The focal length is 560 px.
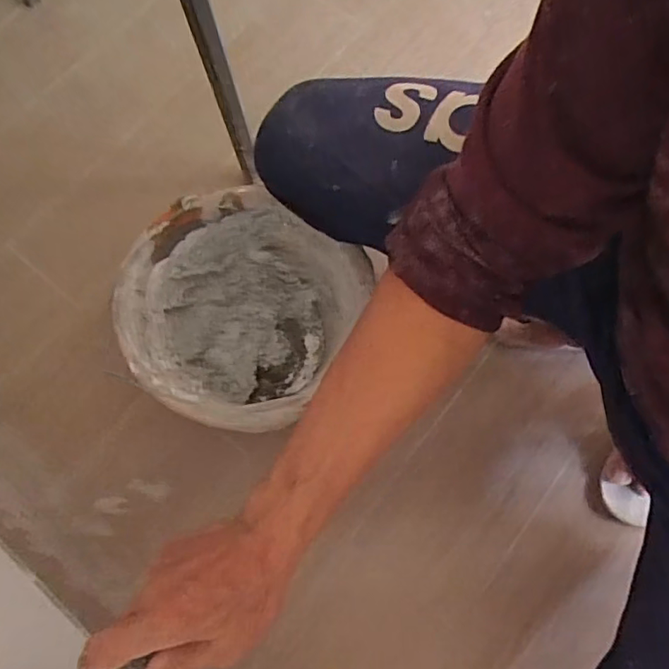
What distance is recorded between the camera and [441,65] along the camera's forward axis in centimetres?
90.7

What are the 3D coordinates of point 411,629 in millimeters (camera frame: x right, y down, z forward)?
(84, 325, 611)

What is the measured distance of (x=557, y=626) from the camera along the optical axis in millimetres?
604

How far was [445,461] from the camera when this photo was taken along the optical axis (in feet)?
2.12

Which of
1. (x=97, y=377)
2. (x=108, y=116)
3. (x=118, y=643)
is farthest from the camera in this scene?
(x=108, y=116)

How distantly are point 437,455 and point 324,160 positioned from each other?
361 millimetres

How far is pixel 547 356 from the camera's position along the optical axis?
70.0cm

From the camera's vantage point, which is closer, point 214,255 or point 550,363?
point 214,255

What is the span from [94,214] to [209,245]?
239 millimetres

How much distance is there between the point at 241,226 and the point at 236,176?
0.19 metres

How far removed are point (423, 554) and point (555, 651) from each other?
16.9 cm

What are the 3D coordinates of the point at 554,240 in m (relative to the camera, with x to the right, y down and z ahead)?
(0.114, -0.049, 0.287)

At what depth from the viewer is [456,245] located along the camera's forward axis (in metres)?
0.32

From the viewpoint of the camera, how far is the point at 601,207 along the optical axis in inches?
10.08

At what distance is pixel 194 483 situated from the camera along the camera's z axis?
0.65 meters

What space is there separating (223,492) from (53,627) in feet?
0.70

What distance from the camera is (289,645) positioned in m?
0.59

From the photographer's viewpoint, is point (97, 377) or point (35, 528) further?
point (97, 377)

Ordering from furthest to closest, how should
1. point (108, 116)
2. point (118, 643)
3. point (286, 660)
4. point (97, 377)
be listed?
1. point (108, 116)
2. point (97, 377)
3. point (286, 660)
4. point (118, 643)

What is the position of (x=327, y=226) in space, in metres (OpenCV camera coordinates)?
(-0.007, -0.102, 0.524)

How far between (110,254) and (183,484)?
311 millimetres

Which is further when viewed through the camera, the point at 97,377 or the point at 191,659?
the point at 97,377

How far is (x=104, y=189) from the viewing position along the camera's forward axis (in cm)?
75.9
